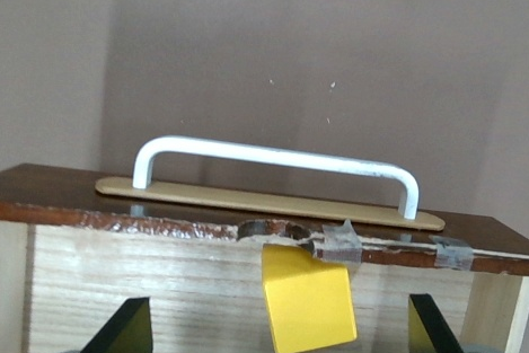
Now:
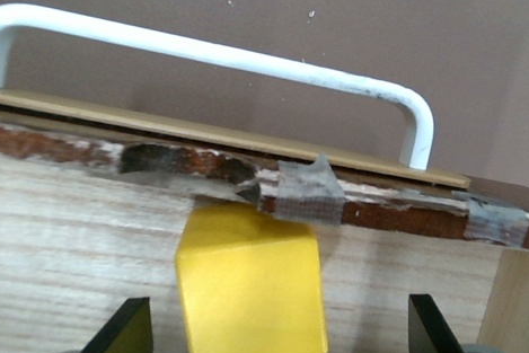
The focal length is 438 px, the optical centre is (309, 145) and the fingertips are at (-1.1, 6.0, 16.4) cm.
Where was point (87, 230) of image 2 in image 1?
[196, 263]
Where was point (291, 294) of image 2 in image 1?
[333, 303]
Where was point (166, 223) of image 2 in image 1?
[246, 257]
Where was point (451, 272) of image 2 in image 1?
[441, 280]
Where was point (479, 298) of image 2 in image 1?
[462, 297]
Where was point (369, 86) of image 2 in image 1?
[375, 170]
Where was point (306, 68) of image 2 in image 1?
[334, 161]
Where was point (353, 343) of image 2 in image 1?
[374, 331]
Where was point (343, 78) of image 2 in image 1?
[358, 166]
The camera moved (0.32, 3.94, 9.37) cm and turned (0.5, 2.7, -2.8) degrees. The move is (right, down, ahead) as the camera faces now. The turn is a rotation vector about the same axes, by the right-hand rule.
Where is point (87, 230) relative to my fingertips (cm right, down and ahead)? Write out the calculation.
Same point in image 1: (196, 263)
Lens distortion: small
Corrected for the turn = (196, 263) rotated by (-0.5, -2.7, 2.8) degrees = (168, 262)
Parallax in x = 168 - 87 = 81 px
Pixels from centre = 168 - 309 = -141 px
Depth = (focal length × move right - pixels from centre × move ahead) / parallax = (438 × 0.32 - (-141) × 9.37) / 81 = (140.16 - (-1321.17)) / 81 = 1461.33 / 81 = 18.0 cm
Right of the camera = (x - centre x) × depth / focal length = (87 - 309) × 18.0 / 438 = -9.1 cm
Down from the camera = (y - centre y) × depth / focal length = (230 - 145) × 18.0 / 438 = 3.5 cm
From the fingertips = (right, down, depth) - fingertips = (-9.1, 3.5, 18.0) - (-1.1, 6.0, 16.4) = (-8.0, -2.5, 1.6) cm
Is that point where the fingertips would close? no
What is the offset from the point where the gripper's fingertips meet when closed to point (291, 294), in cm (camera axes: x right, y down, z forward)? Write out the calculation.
Same point in image 1: (333, 303)
Lens distortion: small, but the shift is too small to rely on once the turn is undone
Estimated depth ≈ 14.2 cm
Right of the camera = (x - centre x) × depth / focal length = (291 - 309) × 14.2 / 438 = -0.6 cm
Down from the camera = (y - centre y) × depth / focal length = (294 - 145) × 14.2 / 438 = 4.8 cm
From the fingertips = (right, down, depth) - fingertips = (-0.6, 4.8, 14.2) - (-1.1, 6.0, 16.4) = (0.5, -1.2, -2.2) cm
Is that point where the fingertips would close? maybe
